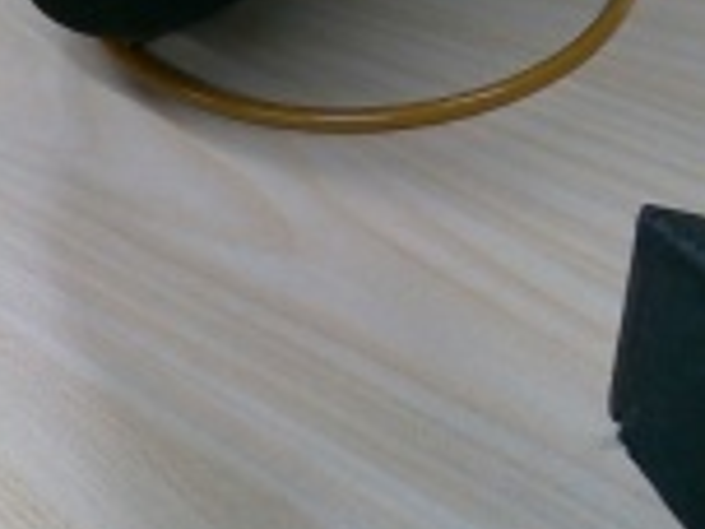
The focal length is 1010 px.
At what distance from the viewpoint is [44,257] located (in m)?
0.213

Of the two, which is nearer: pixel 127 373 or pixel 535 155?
pixel 127 373

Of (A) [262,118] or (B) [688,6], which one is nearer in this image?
(A) [262,118]

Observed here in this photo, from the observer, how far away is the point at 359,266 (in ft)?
0.702

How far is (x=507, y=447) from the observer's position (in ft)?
0.620

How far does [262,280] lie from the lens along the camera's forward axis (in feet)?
0.692

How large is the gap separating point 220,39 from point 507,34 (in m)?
0.073

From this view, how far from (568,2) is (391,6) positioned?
0.148 feet

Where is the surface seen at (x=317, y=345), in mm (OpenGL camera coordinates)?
(-8, -16, -201)

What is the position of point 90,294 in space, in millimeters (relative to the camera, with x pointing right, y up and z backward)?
(-55, -6, -208)

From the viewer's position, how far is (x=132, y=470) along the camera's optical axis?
0.183m

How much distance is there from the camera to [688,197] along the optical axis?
22.7 centimetres

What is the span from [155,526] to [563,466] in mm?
72

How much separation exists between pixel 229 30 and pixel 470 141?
7.2cm

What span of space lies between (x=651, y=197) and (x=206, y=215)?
0.096 m

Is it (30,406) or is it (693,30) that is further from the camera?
(693,30)

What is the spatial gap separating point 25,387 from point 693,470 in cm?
13.5

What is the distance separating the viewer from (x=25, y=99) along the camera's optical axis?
24.5 cm

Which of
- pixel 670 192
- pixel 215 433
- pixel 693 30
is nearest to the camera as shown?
pixel 215 433

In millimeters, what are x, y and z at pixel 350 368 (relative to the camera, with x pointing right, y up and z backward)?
(-1, -20, -198)

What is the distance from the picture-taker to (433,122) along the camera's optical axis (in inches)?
9.46

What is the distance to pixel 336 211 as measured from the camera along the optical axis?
223 millimetres

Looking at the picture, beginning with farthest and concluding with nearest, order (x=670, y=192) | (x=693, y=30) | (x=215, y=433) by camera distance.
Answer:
(x=693, y=30) → (x=670, y=192) → (x=215, y=433)
